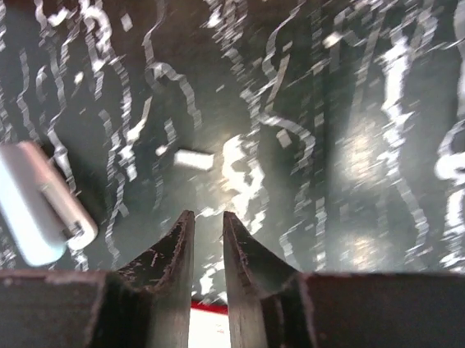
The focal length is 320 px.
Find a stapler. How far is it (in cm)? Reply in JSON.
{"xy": [33, 201], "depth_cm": 24.3}
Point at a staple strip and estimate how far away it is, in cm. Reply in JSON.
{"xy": [195, 159], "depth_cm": 23.6}
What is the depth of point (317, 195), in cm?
21.3
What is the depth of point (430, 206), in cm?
19.2
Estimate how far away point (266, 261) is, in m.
0.089
